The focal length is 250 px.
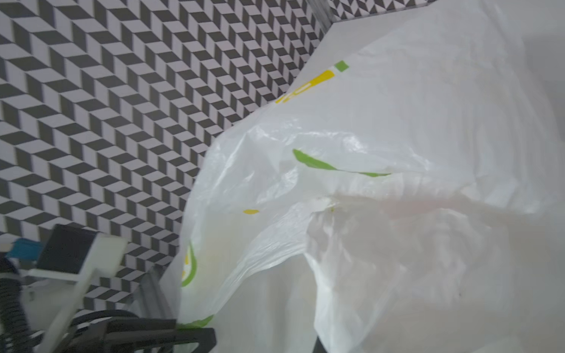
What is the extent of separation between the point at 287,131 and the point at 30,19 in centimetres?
47.5

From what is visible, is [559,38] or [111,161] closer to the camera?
[559,38]

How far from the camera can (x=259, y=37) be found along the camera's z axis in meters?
0.594

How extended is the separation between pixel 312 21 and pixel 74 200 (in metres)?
0.620

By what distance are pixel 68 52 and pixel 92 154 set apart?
0.502 feet

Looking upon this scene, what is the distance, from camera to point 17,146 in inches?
18.09

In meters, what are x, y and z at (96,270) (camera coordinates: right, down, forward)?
(-0.145, 0.071, 0.223)

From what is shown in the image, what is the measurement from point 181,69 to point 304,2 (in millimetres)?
328

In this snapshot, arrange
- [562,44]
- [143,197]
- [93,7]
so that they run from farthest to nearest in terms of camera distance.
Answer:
[143,197], [93,7], [562,44]

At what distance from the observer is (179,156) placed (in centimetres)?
58.1

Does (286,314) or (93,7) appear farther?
(93,7)

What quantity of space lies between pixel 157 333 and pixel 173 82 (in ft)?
1.458

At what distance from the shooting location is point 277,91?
662mm

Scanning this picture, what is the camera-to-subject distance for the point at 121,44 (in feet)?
1.584

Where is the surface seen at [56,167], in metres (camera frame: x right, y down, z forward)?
(-0.374, -0.013, 0.489)

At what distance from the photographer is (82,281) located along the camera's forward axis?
218 mm

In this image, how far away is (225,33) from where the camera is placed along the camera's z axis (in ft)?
1.817

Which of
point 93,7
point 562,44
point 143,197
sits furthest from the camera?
point 143,197

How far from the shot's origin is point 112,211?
1.798 ft

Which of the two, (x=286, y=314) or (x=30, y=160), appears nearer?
(x=286, y=314)

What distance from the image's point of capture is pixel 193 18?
1.701ft

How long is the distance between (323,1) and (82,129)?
0.559 meters

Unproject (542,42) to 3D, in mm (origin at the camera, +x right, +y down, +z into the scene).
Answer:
(315, -153, 273)
